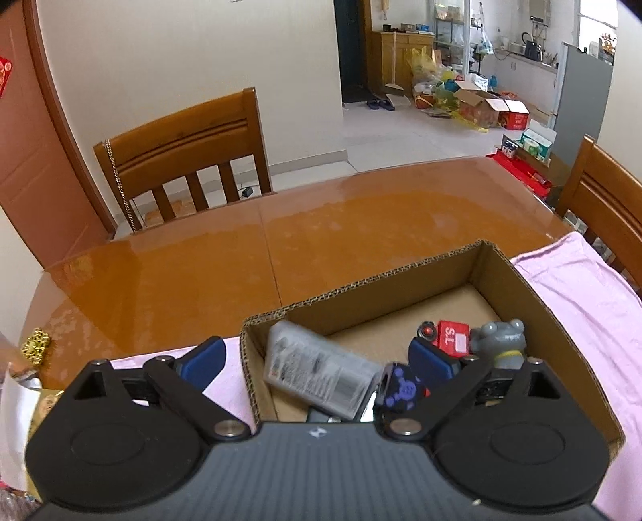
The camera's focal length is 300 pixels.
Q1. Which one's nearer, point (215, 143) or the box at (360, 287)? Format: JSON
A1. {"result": "box at (360, 287)"}

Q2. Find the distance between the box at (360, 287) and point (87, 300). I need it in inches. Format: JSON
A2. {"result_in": 15.6}

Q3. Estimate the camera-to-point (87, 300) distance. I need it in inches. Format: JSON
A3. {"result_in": 13.8}

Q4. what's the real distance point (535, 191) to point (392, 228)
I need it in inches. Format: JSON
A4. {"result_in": 51.4}

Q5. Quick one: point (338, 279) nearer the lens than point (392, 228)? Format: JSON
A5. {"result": true}

